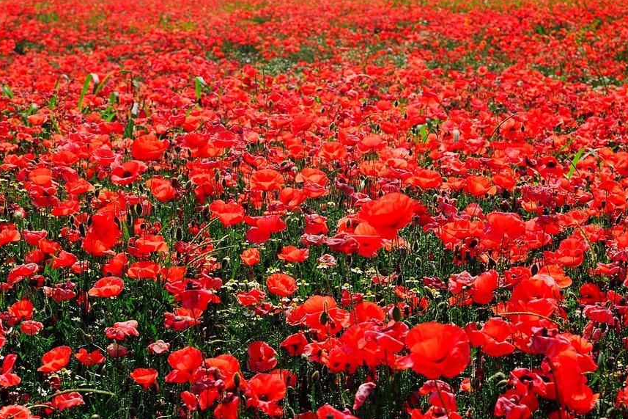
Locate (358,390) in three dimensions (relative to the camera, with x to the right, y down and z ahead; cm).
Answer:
(14, 55, 198)

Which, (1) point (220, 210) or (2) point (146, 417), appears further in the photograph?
(1) point (220, 210)

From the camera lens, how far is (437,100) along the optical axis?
20.1ft

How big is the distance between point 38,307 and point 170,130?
10.6ft

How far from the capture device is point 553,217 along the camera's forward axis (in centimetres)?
317

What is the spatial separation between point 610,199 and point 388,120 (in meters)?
2.83

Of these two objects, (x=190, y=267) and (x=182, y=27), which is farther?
(x=182, y=27)

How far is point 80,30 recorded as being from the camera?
16.3m

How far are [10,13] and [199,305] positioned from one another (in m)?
18.8

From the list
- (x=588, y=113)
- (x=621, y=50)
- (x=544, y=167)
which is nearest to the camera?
(x=544, y=167)

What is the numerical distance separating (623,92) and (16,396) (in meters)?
7.64

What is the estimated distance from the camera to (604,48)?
487 inches

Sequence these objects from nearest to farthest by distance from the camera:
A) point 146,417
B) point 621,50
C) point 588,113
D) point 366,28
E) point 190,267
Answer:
point 146,417, point 190,267, point 588,113, point 621,50, point 366,28

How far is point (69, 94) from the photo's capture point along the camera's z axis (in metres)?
7.46

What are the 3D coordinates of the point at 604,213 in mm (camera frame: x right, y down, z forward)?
(1868, 28, 4168)

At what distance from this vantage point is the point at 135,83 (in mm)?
6914

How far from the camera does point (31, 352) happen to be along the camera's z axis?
2.88 m

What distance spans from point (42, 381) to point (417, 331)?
1658mm

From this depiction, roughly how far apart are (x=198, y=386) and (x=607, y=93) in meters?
8.60

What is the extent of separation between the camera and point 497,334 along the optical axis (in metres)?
2.17

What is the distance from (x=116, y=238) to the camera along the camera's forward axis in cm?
316

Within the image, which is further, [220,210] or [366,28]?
[366,28]

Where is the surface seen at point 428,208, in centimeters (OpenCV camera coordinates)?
(74, -1, 422)
